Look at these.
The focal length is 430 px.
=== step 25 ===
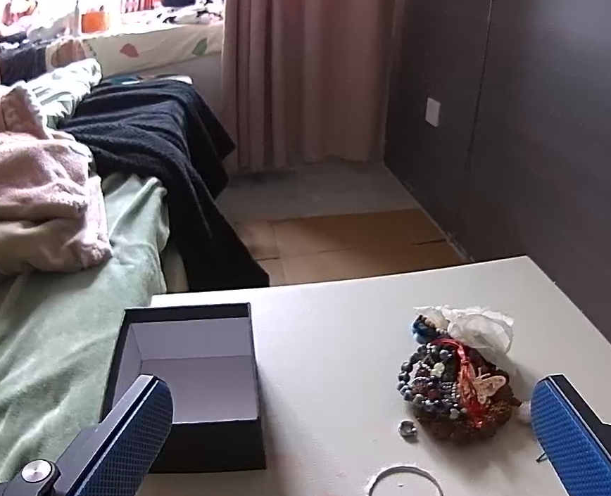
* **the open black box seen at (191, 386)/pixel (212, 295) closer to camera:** The open black box seen at (191, 386).
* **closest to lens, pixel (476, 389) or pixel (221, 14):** Pixel (476, 389).
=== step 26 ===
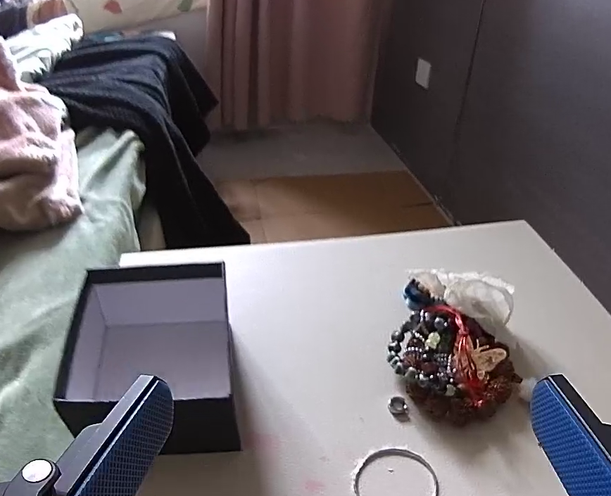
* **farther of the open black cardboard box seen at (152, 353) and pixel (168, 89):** Pixel (168, 89).
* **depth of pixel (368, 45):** 1568 millimeters.
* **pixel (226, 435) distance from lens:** 229 millimeters.
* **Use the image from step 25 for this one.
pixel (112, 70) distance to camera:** 1504 millimeters.
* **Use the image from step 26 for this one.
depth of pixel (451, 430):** 257 millimeters.
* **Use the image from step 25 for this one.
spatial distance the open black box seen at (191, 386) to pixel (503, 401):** 244 millimeters.
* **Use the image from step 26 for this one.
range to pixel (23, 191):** 408 millimeters.
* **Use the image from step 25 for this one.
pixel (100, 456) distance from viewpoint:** 75 millimeters.
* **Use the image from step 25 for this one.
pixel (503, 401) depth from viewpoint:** 292 millimeters.
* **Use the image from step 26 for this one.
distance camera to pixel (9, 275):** 357 millimeters.
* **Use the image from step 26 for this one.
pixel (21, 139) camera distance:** 437 millimeters.
